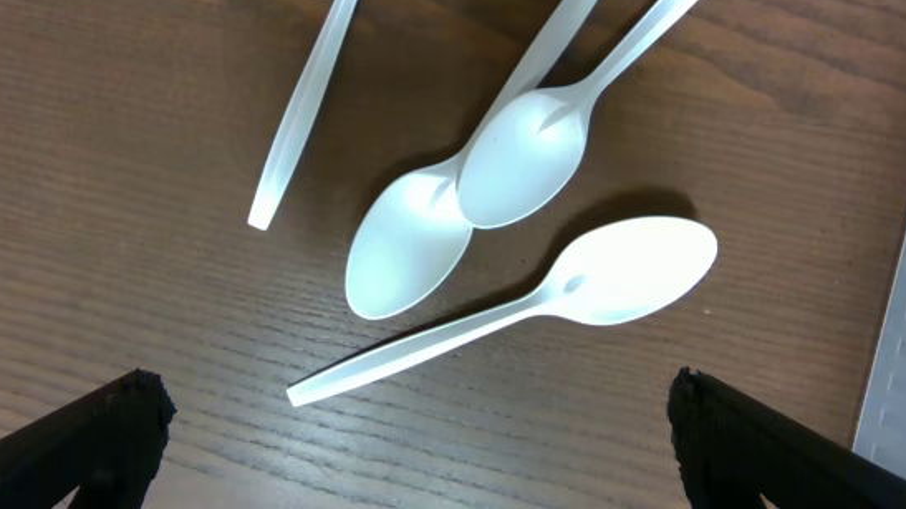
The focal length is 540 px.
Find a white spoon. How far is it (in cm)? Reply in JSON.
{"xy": [631, 266], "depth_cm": 19.6}
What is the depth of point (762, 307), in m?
0.210
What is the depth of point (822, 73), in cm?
20.9
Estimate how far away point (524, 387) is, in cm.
20.9
